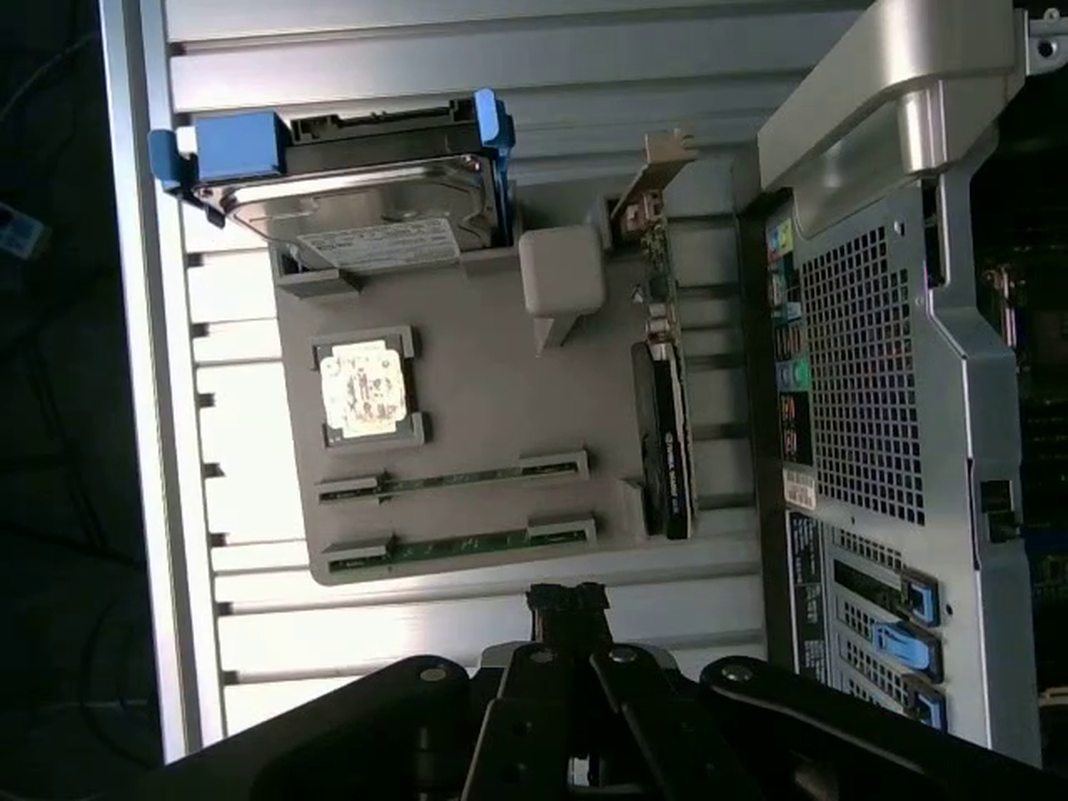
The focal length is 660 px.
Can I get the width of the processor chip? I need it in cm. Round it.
4 centimetres

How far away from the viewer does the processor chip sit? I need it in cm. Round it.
35 centimetres

